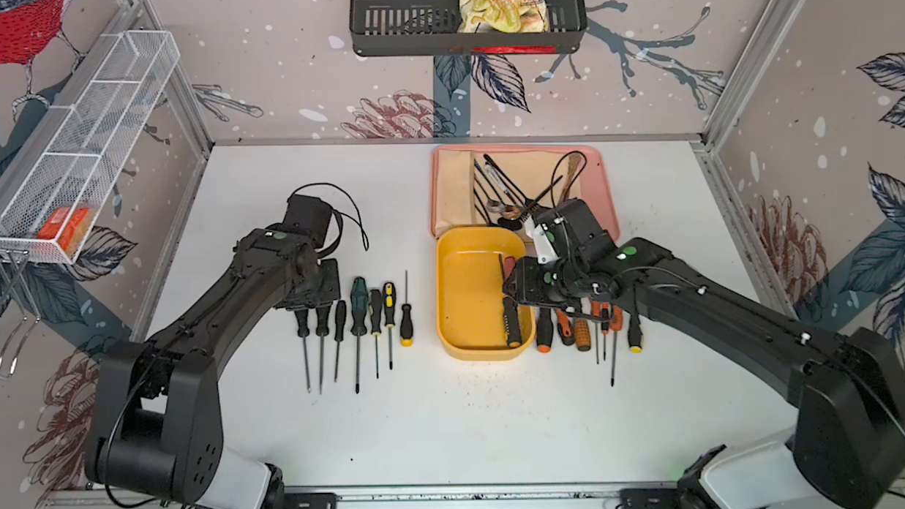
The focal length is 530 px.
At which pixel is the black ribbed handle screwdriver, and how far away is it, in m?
(339, 336), 0.921 m
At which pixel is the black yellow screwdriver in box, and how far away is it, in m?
(376, 327), 0.930 m
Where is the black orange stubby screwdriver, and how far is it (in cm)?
(545, 331), 90.9 cm
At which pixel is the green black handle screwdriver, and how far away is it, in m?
(358, 330), 0.917 m
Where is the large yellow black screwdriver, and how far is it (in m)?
(391, 318), 0.943 m
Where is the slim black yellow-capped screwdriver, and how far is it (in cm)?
(407, 341), 90.7 cm
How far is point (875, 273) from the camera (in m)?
0.827
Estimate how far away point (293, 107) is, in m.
1.219
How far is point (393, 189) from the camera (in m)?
1.135
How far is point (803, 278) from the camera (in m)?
0.986
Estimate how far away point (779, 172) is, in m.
1.093
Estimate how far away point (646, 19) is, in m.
1.076
